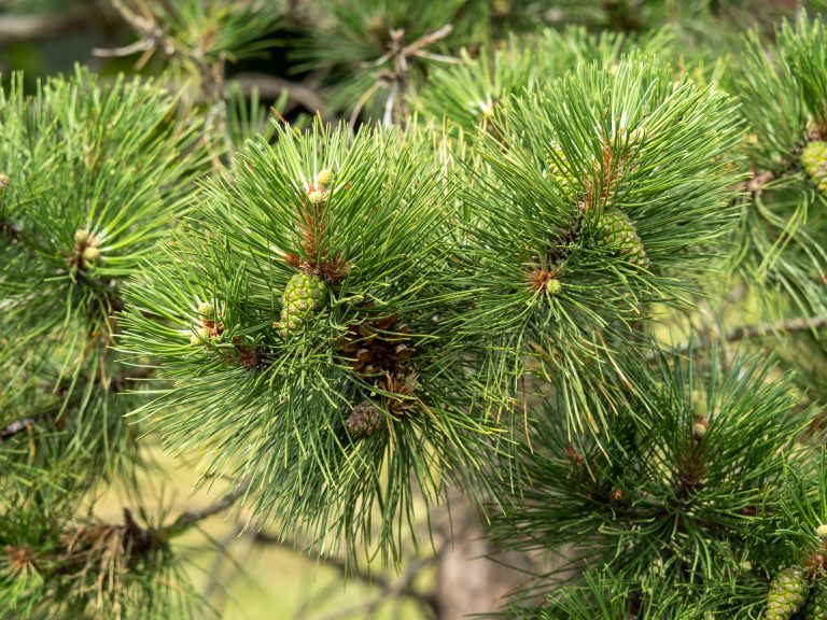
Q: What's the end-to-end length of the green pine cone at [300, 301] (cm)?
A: about 4.2 cm
